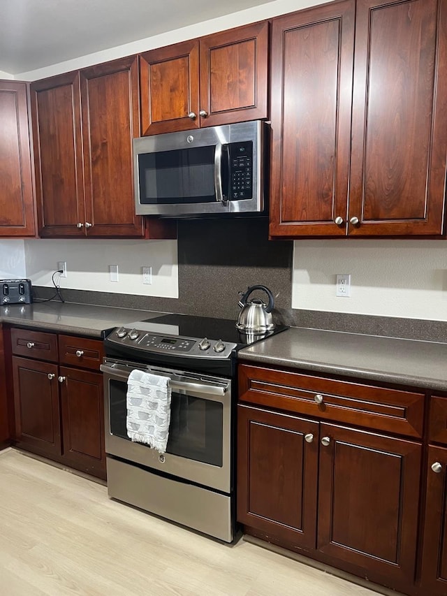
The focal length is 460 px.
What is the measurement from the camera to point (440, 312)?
6.91ft

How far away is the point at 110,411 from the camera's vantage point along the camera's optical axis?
2447 mm

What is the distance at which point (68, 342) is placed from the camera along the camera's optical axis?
104 inches

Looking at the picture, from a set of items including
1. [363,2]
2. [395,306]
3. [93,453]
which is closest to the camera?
[363,2]

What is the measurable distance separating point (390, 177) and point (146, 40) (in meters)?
1.89

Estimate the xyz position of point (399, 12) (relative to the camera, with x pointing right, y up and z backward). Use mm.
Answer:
(688, 1114, -1796)

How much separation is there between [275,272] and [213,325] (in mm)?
447

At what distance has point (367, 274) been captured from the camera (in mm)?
2281

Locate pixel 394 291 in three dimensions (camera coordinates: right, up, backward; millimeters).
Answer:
(820, 34, -2211)

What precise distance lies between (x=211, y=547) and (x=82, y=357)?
1.19 m

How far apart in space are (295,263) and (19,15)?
203 cm

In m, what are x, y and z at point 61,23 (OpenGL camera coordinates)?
(-0.93, 1.58, -2.64)

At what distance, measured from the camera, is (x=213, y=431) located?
210 centimetres

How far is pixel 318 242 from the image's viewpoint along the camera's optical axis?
7.87 feet

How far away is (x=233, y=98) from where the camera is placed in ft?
7.22

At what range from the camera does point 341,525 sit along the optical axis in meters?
1.85

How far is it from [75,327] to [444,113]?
6.71 feet

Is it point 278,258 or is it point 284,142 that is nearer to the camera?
point 284,142

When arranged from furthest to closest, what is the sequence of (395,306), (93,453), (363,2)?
(93,453)
(395,306)
(363,2)

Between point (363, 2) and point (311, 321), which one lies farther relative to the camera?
point (311, 321)

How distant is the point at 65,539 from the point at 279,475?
3.61 feet

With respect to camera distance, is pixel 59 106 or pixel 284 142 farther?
pixel 59 106

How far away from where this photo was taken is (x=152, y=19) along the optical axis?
2598 millimetres
